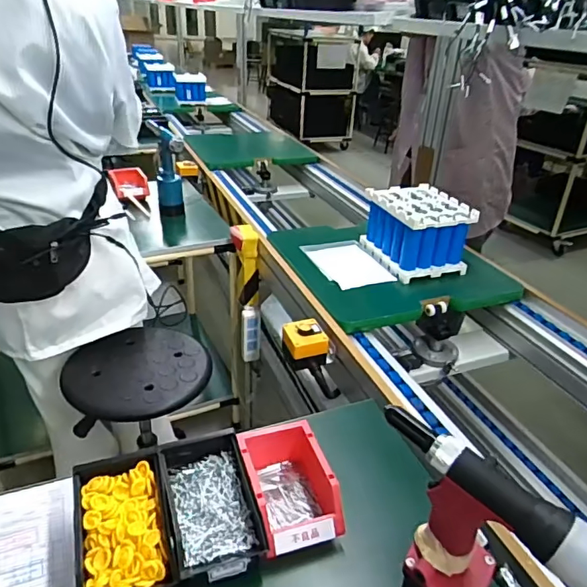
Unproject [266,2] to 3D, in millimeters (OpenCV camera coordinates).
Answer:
(-108, -1167, 2001)

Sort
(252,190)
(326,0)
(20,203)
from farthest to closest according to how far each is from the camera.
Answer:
(252,190), (326,0), (20,203)

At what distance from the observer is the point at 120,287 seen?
44.48 inches

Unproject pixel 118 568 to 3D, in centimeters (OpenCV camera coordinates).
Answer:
(-19.6, 30.7, 55.8)

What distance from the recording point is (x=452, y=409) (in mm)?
1396

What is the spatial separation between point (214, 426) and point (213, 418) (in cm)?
3.6

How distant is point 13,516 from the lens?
2.153 feet

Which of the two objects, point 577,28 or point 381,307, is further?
point 381,307

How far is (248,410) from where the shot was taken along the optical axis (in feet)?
5.479

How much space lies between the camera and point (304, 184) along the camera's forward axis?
2119 mm

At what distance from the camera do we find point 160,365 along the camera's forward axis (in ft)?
3.591

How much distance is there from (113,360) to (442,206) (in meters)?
0.838

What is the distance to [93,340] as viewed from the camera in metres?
1.130

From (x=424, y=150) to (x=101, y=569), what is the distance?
133.4 centimetres

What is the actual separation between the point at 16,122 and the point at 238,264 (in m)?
0.698

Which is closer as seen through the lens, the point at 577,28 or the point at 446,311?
the point at 577,28

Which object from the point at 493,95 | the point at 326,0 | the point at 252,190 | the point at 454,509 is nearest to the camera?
the point at 454,509

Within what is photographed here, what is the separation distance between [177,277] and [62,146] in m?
1.693

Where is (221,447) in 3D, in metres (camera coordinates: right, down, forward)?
(-0.101, 0.217, 0.705)

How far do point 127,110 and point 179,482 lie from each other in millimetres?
731

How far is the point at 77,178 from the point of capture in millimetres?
1004

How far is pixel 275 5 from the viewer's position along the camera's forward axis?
1858 millimetres

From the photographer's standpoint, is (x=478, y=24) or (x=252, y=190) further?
(x=252, y=190)
